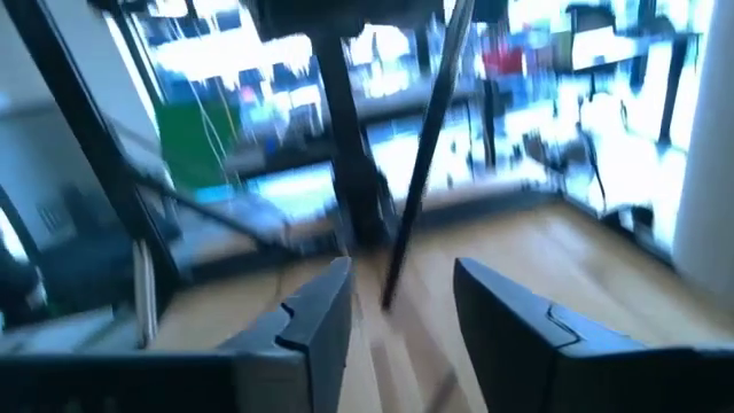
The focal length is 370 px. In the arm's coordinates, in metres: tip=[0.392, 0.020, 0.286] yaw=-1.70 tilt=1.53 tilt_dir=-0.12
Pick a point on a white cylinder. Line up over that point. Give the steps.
White cylinder: pixel (704, 227)
Where the gripper would land: below the picture
Gap right in the picture ~ 0.179 m
Gap up in the picture ~ 0.108 m
Picture right, in the arm's axes = (cos(yaw), sin(yaw)) = (cos(-1.70), sin(-1.70)) = (-0.129, -0.992)
Picture up, in the arm's axes = (-sin(yaw), cos(yaw)) = (0.992, -0.129)
Move = gap right * picture right + gap up * picture up = 0.179 * (-0.129, -0.992) + 0.108 * (0.992, -0.129) = (0.084, -0.192) m
Target = tip + move = (0.392, 0.020) + (0.084, -0.192) = (0.476, -0.172) m
Length of the move = sqrt(0.084**2 + (-0.192)**2) = 0.210 m
Lined up already (within 0.02 m)? 0.210 >= 0.02, so no
